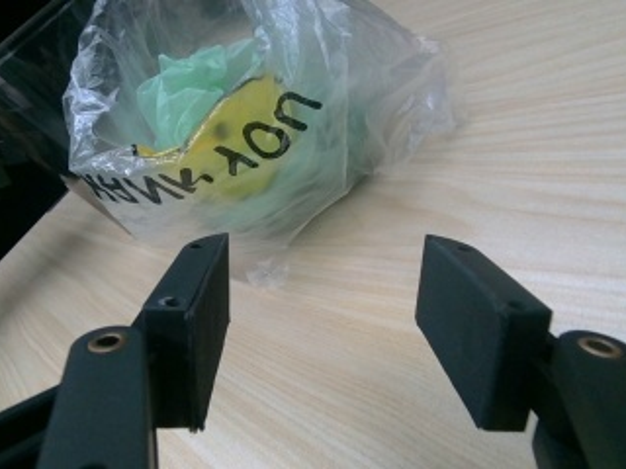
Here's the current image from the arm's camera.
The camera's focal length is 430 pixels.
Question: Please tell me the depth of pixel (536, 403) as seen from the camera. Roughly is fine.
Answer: 7 centimetres, roughly.

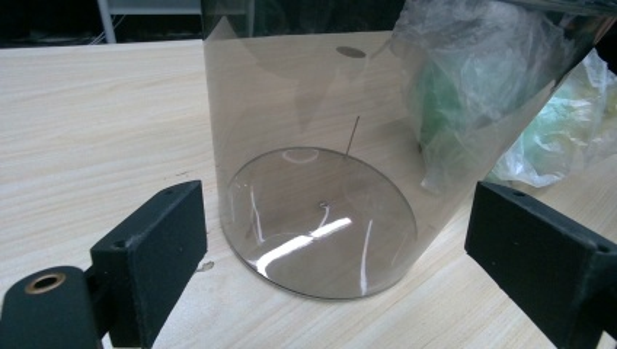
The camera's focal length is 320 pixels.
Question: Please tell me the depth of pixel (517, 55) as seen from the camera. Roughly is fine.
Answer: 9 centimetres, roughly.

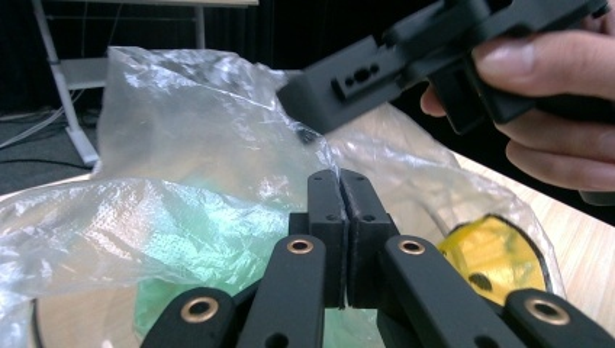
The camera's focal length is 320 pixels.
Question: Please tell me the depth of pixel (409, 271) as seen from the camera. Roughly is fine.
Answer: 6 centimetres, roughly.

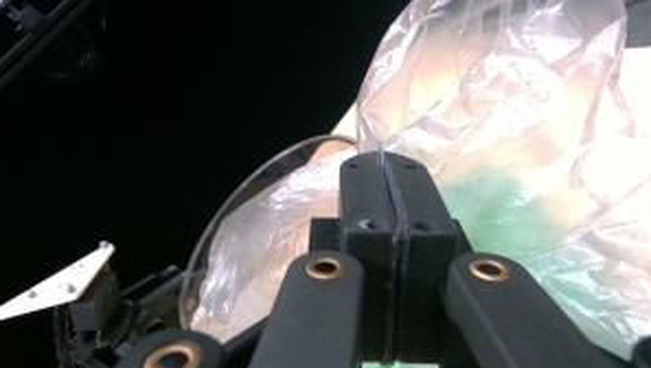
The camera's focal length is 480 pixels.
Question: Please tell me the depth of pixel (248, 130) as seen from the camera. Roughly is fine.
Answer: 124 centimetres, roughly.

